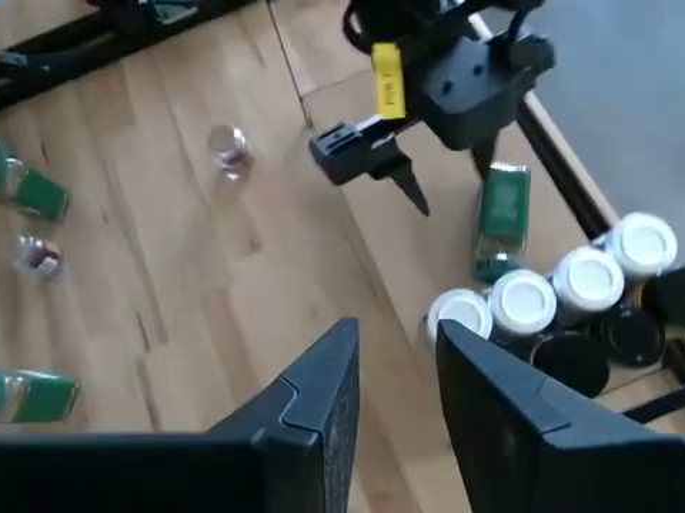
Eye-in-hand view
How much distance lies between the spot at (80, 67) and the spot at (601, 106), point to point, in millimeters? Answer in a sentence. The spot at (80, 67) and the spot at (601, 106) are 1391 millimeters apart.
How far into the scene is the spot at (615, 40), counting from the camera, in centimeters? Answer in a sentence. The spot at (615, 40) has a depth from the camera of 145.1 centimeters.
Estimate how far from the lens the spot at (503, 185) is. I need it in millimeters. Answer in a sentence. Looking through the camera, the spot at (503, 185) is about 398 millimeters away.
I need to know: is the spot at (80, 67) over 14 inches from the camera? yes
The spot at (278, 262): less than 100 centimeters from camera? yes
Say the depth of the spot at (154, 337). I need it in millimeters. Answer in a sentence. The spot at (154, 337) appears at a camera distance of 505 millimeters.
